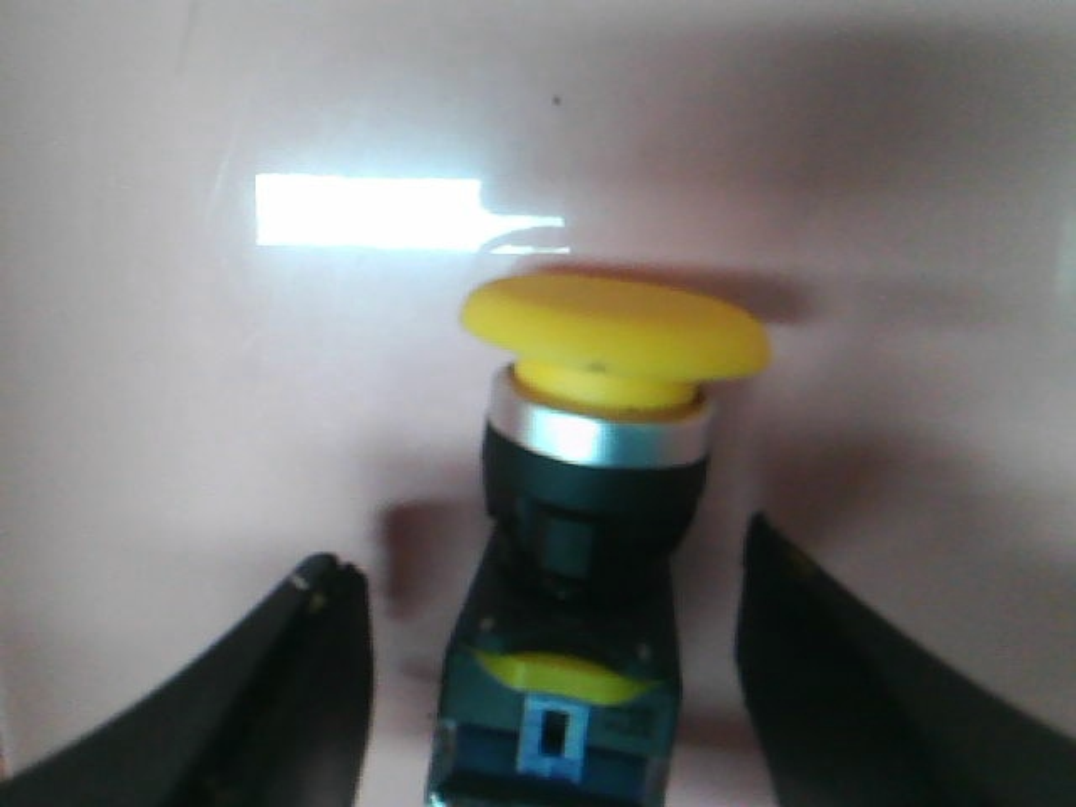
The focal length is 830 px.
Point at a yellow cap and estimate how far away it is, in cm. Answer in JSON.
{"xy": [599, 343], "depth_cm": 9.4}
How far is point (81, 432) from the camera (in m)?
0.145
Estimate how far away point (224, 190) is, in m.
0.133
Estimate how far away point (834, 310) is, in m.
0.129
